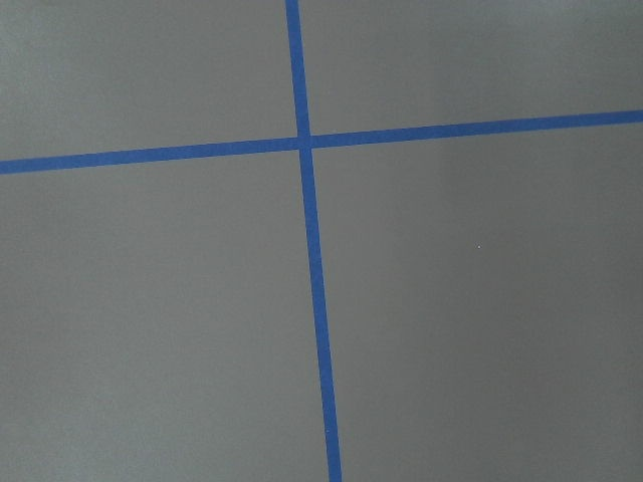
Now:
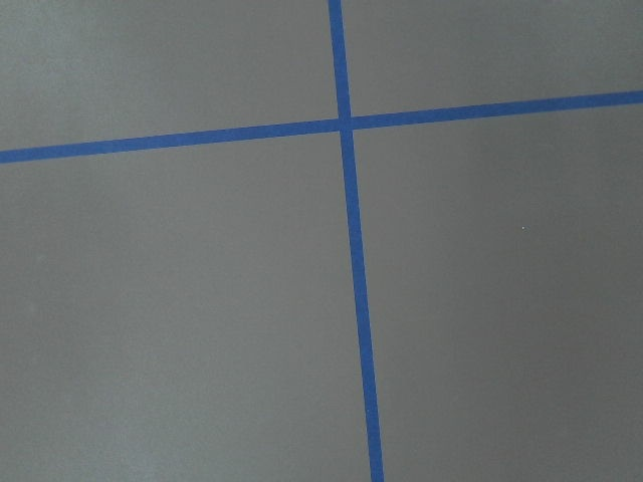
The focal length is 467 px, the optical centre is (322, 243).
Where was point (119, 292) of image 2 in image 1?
[71, 312]
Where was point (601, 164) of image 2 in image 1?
[553, 184]
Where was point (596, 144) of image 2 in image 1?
[548, 165]
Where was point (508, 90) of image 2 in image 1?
[465, 112]
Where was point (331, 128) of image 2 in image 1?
[290, 146]
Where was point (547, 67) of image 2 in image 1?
[501, 90]
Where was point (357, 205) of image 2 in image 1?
[316, 223]
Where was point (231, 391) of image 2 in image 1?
[189, 412]
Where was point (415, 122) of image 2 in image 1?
[374, 141]
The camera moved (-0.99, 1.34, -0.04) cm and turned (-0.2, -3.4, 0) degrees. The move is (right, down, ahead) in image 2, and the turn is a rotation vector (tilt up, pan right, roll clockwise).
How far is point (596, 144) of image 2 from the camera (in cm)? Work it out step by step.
Same point in image 1: (548, 165)
Lens distortion: small
With the camera's turn undone = (548, 165) rotated by (0.2, 3.4, 0) degrees = (583, 161)
Shift in y = 161 - 144 = 17 px
Pixels from centre = 161 - 243 = -82 px
Depth = (focal length * move down - pixels from centre * move ahead) / shift = (467 * 1.34 - (-82) * (-0.04)) / 17 = (625.78 - 3.28) / 17 = 622.5 / 17 = 36.6 cm
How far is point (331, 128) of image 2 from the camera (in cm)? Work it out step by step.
Same point in image 1: (290, 146)
Lens distortion: small
With the camera's turn undone = (290, 146) rotated by (0.2, 3.4, 0) degrees = (318, 145)
Shift in y = 145 - 128 = 17 px
Pixels from centre = 145 - 243 = -98 px
Depth = (focal length * move down - pixels from centre * move ahead) / shift = (467 * 1.34 - (-98) * (-0.04)) / 17 = (625.78 - 3.92) / 17 = 621.86 / 17 = 36.6 cm
